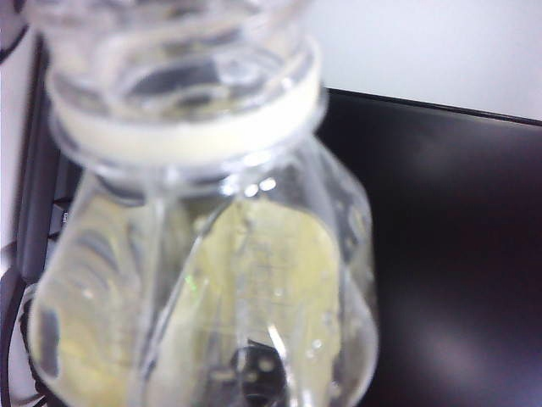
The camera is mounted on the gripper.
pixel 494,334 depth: 203 mm
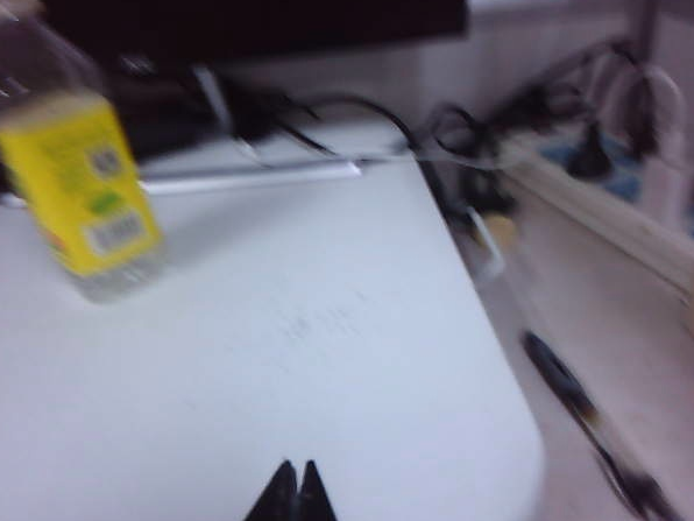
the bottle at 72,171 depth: 282 mm
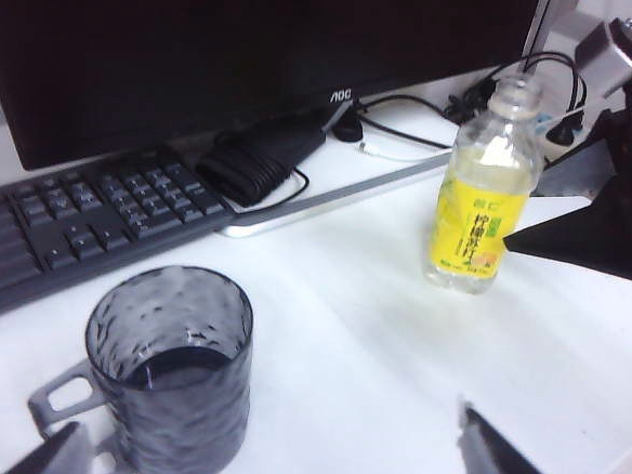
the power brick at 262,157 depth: 472 mm
